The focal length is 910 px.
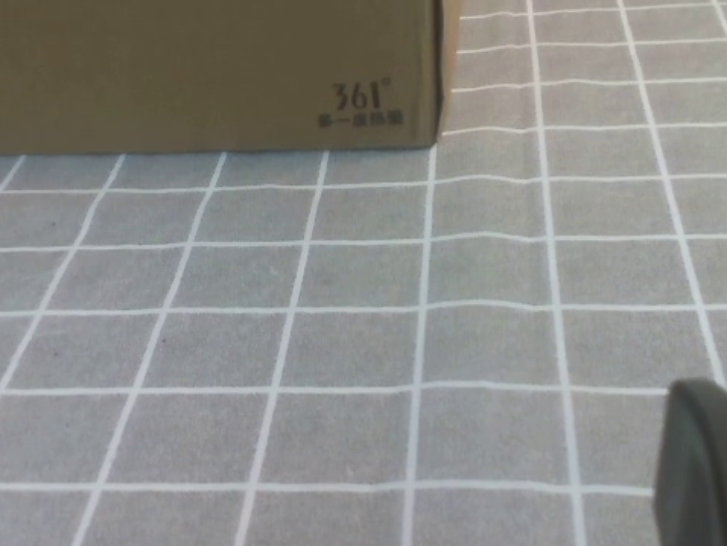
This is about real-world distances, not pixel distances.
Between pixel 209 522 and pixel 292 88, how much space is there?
19.5 cm

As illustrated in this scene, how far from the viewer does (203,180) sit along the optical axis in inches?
15.91

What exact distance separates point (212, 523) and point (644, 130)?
25.5 centimetres

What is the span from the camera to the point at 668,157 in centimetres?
38.6

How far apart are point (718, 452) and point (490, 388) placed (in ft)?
0.677

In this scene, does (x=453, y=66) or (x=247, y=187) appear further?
(x=453, y=66)

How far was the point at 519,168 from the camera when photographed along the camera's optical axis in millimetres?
389

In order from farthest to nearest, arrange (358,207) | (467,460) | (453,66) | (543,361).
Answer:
(453,66)
(358,207)
(543,361)
(467,460)

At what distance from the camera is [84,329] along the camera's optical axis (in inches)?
13.28

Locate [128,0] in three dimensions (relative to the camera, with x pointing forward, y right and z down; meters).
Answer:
(0.368, -0.094, -0.109)

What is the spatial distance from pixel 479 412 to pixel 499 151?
5.89 inches

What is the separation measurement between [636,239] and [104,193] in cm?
22.5

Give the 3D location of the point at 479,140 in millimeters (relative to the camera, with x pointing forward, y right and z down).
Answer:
(408, 52, -59)

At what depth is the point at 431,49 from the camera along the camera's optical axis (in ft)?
1.248

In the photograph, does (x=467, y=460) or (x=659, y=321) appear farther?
(x=659, y=321)

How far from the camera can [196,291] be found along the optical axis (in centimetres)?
34.8

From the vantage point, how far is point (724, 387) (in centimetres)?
28.8

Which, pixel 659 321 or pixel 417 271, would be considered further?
pixel 417 271

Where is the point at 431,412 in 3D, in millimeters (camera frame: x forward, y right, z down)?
(291, 22, 45)

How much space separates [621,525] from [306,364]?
4.52 inches

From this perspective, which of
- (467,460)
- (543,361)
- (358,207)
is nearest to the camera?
(467,460)

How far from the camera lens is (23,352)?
33.1 cm

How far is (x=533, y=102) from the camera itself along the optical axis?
1.403 ft
